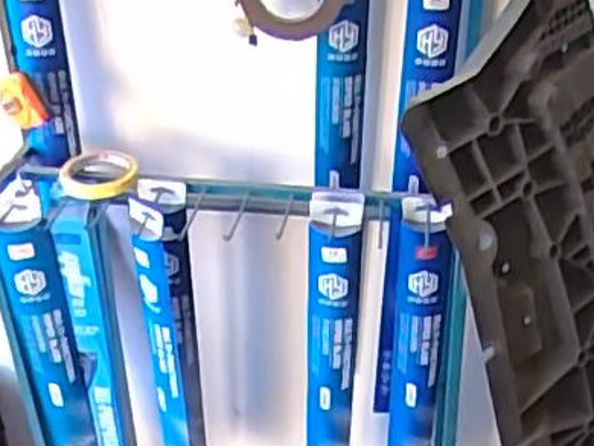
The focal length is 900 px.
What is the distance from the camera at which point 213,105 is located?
1.20 metres

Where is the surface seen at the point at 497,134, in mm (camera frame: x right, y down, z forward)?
(216, -95, 981)

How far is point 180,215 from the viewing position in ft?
3.74

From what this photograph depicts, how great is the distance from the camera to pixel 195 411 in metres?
1.32

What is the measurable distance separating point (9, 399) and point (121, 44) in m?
0.79

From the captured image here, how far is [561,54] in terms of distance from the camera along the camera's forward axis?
102.6 cm

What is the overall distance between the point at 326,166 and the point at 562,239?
0.32m

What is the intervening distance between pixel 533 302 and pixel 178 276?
45.1 cm

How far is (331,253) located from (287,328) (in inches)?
13.12

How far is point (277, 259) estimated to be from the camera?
4.237ft

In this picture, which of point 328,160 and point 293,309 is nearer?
point 328,160

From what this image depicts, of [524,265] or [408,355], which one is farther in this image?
[408,355]

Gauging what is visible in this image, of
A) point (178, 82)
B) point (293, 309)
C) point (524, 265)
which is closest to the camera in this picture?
point (524, 265)

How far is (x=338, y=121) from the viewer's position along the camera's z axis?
1174 millimetres

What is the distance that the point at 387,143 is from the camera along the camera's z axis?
3.845 ft

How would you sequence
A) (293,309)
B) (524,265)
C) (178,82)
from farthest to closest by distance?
(293,309)
(178,82)
(524,265)

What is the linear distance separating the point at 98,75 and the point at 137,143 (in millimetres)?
121

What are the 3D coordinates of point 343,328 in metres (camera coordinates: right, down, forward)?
(0.060, 0.136, 1.164)

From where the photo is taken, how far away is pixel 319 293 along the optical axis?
113.2 cm

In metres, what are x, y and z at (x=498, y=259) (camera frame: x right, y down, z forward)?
(0.233, 0.043, 1.047)

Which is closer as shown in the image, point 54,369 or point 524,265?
point 524,265

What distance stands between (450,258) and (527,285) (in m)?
0.10

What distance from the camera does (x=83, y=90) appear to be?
1208 mm
